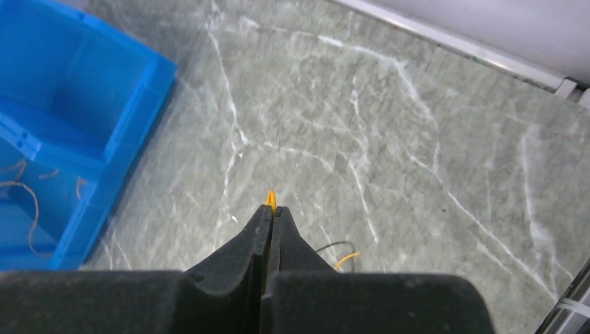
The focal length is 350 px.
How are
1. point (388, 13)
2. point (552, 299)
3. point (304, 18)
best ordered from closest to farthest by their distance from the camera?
point (552, 299) < point (388, 13) < point (304, 18)

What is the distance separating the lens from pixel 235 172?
0.399m

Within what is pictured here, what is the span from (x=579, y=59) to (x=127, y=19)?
539 mm

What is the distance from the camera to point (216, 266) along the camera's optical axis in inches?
3.22

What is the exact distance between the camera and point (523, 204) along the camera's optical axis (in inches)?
11.72

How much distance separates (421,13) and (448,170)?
0.533 feet

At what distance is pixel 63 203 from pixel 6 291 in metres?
0.545

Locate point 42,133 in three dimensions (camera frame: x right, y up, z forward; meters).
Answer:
(-0.285, 0.038, 0.388)

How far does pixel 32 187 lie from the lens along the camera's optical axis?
0.515 m

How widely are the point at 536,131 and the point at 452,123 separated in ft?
0.219

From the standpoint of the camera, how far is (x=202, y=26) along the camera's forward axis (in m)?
0.452

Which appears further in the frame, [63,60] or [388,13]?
[63,60]

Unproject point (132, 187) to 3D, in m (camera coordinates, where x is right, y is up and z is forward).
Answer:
(-0.210, -0.026, 0.449)

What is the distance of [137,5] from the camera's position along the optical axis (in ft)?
1.647

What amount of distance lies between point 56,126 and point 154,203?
170 mm

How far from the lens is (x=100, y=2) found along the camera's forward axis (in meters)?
0.532

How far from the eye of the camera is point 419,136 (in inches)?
13.22

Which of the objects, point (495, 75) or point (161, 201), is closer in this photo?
point (495, 75)

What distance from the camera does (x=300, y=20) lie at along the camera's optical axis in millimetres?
402

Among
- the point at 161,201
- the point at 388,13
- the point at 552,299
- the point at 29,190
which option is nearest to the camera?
the point at 552,299

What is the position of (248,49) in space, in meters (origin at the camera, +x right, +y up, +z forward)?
(-0.056, 0.141, 0.421)

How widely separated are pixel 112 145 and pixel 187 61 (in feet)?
0.468

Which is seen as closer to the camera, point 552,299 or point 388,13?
point 552,299
